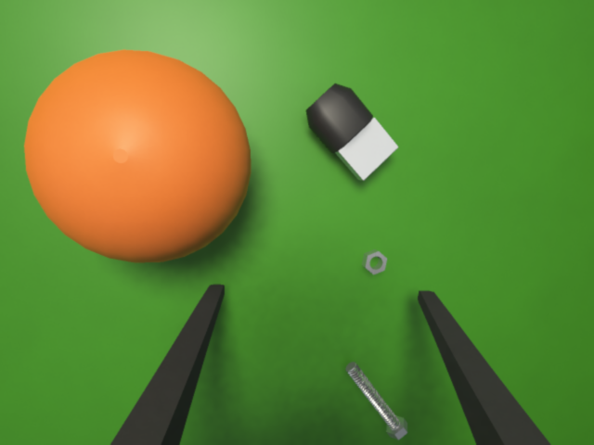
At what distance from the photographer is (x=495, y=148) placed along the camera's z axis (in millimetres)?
183

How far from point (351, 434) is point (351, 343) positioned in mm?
47

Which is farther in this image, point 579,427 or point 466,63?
point 579,427

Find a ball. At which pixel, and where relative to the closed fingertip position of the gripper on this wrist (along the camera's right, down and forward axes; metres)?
(137, 156), offset (-0.049, -0.046, -0.069)

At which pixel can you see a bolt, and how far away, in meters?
(378, 402), 0.181 meters

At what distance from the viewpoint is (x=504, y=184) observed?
18.6cm

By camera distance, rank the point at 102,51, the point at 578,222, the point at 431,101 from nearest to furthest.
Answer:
the point at 102,51, the point at 431,101, the point at 578,222

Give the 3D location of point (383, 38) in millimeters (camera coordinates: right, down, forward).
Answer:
(38, -81, 167)

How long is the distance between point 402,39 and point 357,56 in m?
0.02

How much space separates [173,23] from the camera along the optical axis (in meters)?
0.15

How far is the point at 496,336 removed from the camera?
196mm

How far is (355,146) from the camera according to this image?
0.518 ft

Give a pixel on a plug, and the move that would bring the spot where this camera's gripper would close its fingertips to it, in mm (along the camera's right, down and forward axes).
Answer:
[350,131], offset (11, -66, -9)

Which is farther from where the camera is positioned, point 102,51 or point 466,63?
point 466,63

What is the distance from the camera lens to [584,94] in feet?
0.62

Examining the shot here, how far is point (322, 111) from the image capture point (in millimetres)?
152

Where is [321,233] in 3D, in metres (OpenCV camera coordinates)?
(0.011, 0.005, 0.173)

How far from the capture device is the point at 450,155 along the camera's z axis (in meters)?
0.18

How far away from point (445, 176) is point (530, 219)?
0.172 ft

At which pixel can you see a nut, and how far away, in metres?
(380,264), 0.177 metres

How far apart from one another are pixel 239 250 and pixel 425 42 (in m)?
0.12
